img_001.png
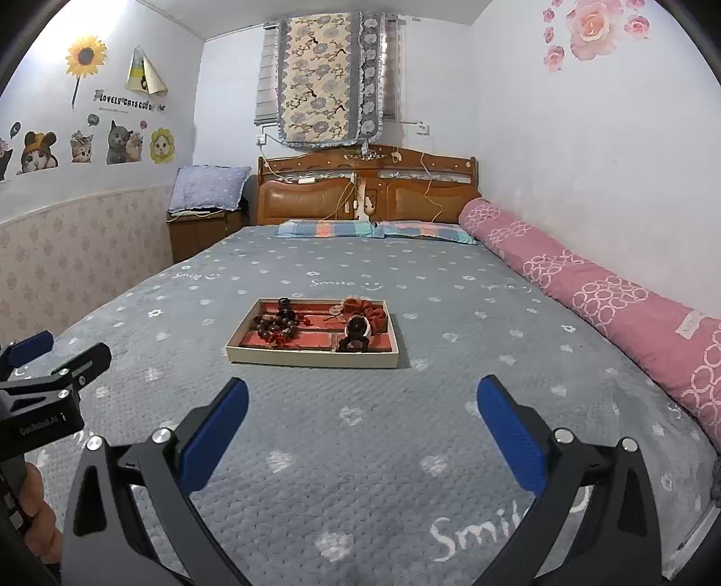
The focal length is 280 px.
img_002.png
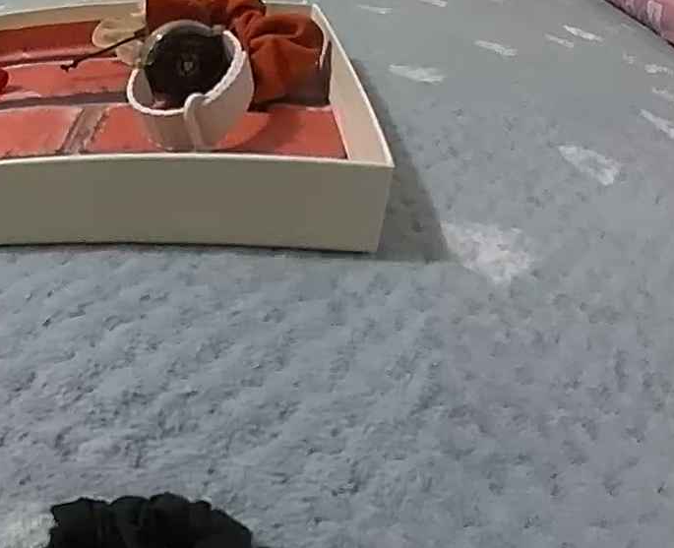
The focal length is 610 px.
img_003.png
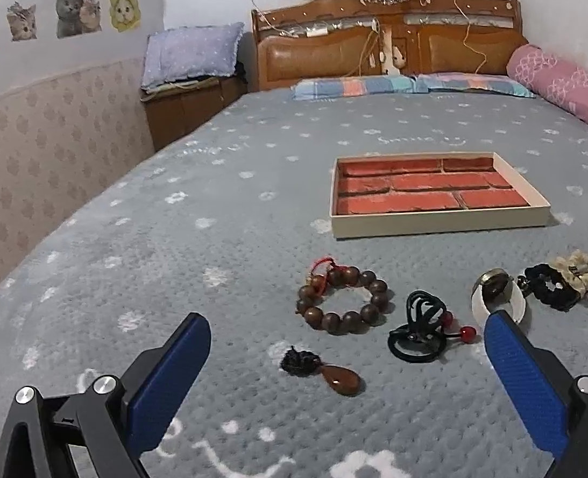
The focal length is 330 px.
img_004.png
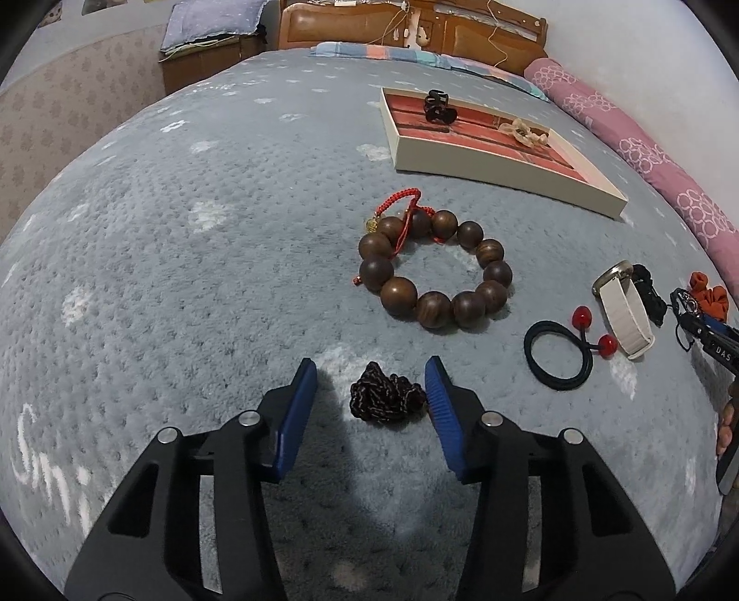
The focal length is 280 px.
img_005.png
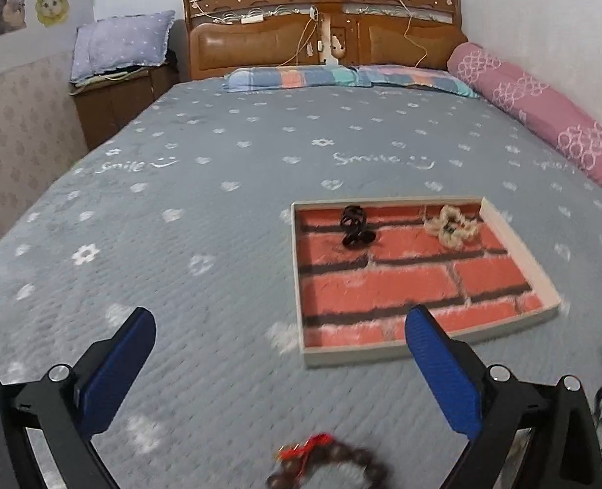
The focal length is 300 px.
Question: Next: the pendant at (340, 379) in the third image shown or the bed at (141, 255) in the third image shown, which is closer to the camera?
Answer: The pendant.

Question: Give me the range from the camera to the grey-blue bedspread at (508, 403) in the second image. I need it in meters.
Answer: About 0.164 meters.

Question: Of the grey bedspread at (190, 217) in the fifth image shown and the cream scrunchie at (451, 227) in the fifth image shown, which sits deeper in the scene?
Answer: The grey bedspread.

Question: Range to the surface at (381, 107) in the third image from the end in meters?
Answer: About 1.207 meters.

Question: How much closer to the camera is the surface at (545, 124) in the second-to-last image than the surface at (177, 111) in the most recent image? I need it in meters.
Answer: 0.422 meters.

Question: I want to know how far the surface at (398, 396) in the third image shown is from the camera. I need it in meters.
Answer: About 0.241 meters.

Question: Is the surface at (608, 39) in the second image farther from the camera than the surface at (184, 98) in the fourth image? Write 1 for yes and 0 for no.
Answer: 1

